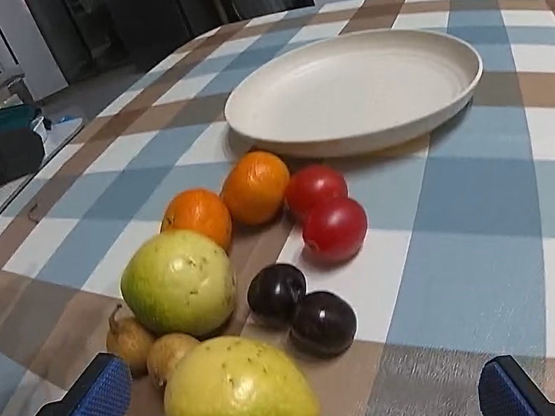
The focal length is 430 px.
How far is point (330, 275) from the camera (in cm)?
20.2
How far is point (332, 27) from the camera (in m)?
0.495
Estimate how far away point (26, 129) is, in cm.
13.3
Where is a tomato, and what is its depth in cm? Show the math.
Location: (312, 185)
Edges: (286, 204), (340, 173)
Apparent size = √((340 − 286)² + (204 − 173)²) = 62 px
Actual size ≈ 3.2 cm
Depth = focal length × actual size ÷ apparent size = 430 × 3.2 ÷ 62 = 22.2 cm
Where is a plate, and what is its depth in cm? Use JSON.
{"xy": [366, 91], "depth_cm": 32.2}
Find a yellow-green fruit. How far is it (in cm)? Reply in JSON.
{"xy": [240, 404], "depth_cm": 11.6}
